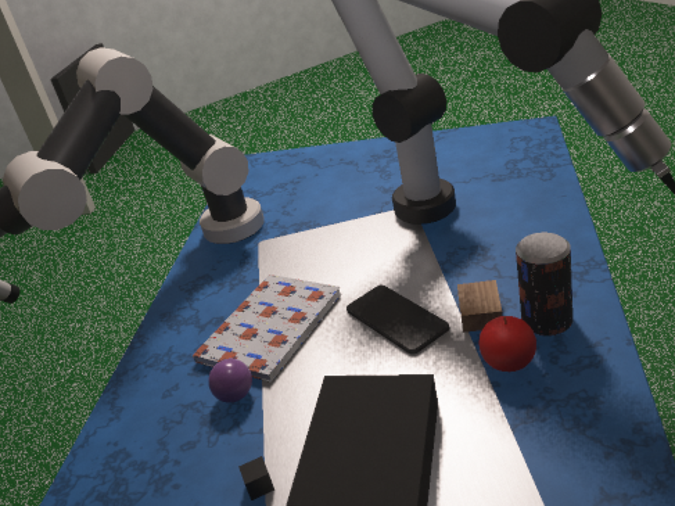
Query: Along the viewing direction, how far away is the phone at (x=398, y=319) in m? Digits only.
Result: 0.978
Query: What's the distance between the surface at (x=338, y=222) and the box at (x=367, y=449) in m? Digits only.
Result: 0.566
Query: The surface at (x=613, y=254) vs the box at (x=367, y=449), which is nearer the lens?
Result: box at (x=367, y=449)
